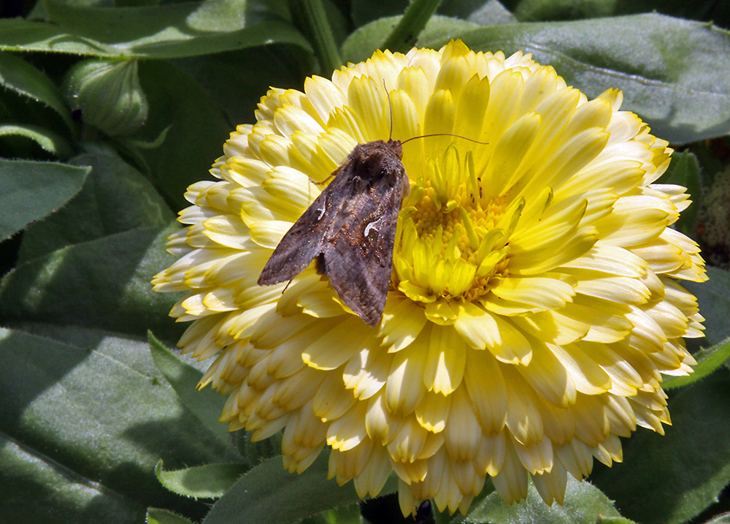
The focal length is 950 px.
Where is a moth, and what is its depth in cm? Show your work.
Location: (350, 229)
Edges: (330, 282), (391, 139)
Size in pixels = sqrt((391 - 330)^2 + (282 - 139)^2) = 155 px
Actual size ≈ 1.7 cm
Distance from the camera = focal length * actual size / size in pixels = 950 * 1.7 / 155 = 10.4 cm
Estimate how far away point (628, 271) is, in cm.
9.1
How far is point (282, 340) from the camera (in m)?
0.093
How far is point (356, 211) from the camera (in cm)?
11.1
